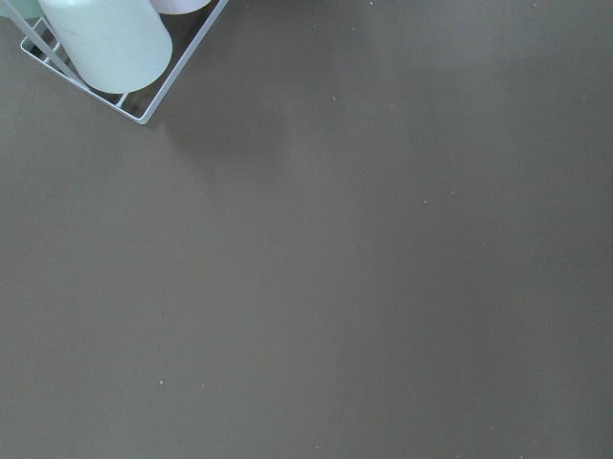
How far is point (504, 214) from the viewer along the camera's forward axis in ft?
1.508

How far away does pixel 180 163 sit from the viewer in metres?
0.432

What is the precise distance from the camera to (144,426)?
1.343 feet

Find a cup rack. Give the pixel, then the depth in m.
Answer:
(143, 120), 0.427 m

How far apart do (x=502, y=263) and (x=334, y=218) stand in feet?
0.585

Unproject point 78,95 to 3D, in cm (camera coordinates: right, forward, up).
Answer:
(-22.0, 42.8, 13.2)

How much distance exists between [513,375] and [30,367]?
462 mm

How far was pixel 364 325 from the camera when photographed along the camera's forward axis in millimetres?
437

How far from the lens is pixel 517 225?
1.509 ft

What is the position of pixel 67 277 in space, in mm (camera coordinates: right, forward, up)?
(-222, 413, -42)

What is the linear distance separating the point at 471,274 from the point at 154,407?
13.08 inches

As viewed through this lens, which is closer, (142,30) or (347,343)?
(142,30)

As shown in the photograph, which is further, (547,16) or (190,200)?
(547,16)

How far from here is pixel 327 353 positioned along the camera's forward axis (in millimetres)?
431

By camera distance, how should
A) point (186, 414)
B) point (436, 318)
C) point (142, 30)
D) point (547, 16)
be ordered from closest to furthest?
point (142, 30), point (186, 414), point (436, 318), point (547, 16)

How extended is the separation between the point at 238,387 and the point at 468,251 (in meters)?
0.263

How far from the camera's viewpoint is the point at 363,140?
45.2 centimetres

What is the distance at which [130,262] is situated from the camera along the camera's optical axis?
420 millimetres
